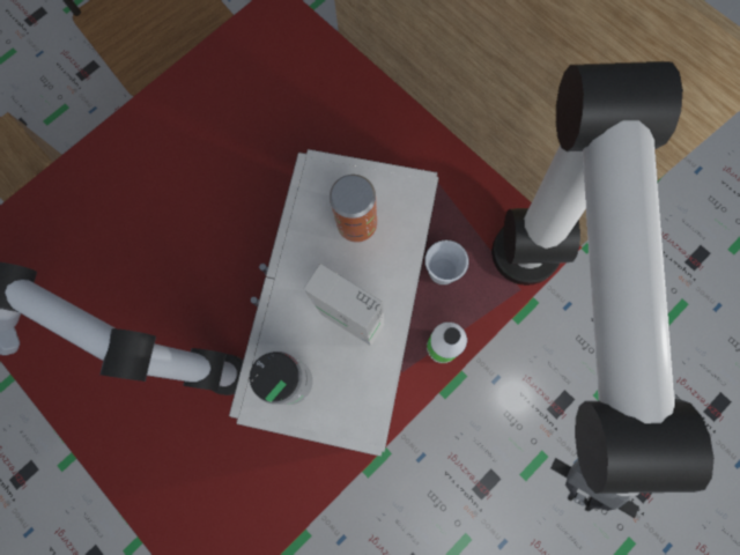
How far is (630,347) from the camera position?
2.088 ft

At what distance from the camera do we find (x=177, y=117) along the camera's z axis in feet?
4.185

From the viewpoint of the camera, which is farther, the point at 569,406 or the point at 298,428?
the point at 569,406

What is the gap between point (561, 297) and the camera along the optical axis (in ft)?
6.667

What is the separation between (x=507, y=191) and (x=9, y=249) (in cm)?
111.3

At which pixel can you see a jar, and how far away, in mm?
[280, 378], 697 mm

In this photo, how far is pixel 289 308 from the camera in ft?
2.796

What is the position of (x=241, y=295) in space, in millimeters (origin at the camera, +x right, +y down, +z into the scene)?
(-277, 38, 1168)

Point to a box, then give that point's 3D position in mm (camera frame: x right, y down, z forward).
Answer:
[346,304], at (-29, 33, 660)

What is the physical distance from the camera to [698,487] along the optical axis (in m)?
0.622

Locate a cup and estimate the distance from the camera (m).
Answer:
[446, 261], 1.166 m

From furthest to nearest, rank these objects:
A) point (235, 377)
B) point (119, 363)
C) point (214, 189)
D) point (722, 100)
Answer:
point (214, 189)
point (235, 377)
point (722, 100)
point (119, 363)

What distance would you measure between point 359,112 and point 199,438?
795mm

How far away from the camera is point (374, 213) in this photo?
2.601 ft

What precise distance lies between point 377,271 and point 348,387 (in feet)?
0.613

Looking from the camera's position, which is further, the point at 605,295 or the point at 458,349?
the point at 458,349

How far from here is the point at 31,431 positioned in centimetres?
197.8

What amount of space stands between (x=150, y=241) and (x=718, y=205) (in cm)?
204.6

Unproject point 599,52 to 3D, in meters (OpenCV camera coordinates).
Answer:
(0.413, -0.405, 0.979)

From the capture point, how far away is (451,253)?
113.7 cm

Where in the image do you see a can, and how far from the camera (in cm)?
(354,207), 75.9 cm
